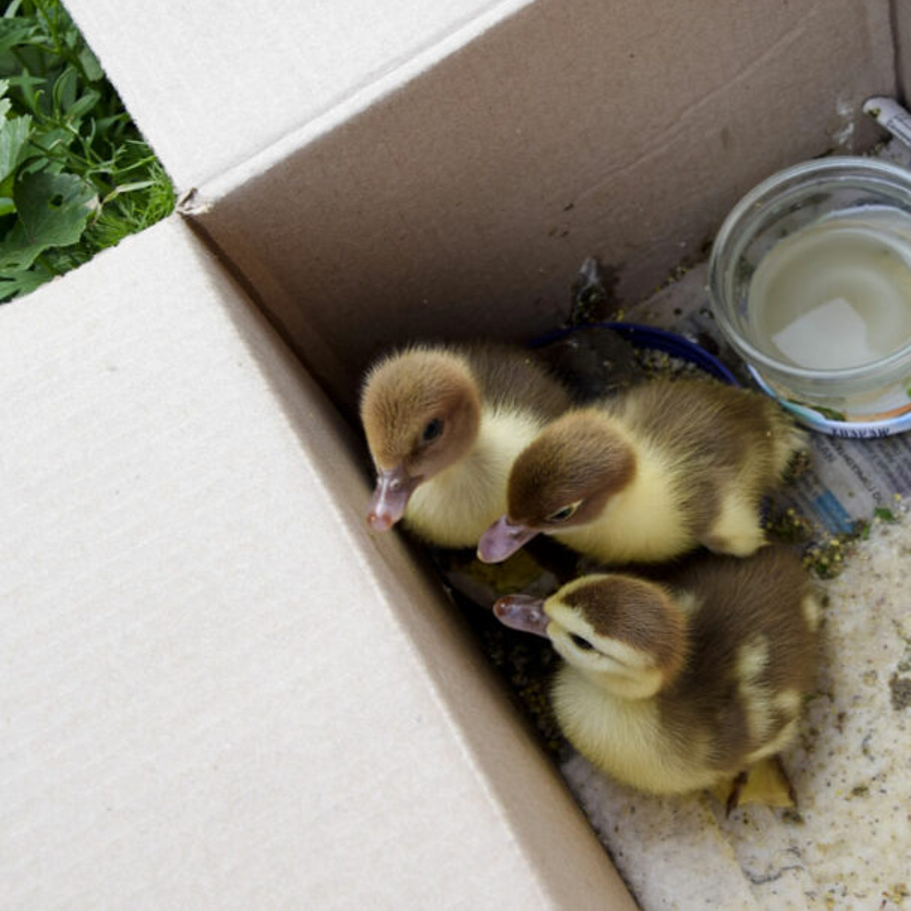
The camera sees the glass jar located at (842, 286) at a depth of 82.4 centimetres.
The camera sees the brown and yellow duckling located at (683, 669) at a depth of 69.4 centimetres.
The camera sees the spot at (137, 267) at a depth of 63.2 centimetres.
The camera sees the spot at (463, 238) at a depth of 72.7 centimetres.
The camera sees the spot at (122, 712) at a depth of 57.9 centimetres.
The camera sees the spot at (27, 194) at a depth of 72.1 centimetres.
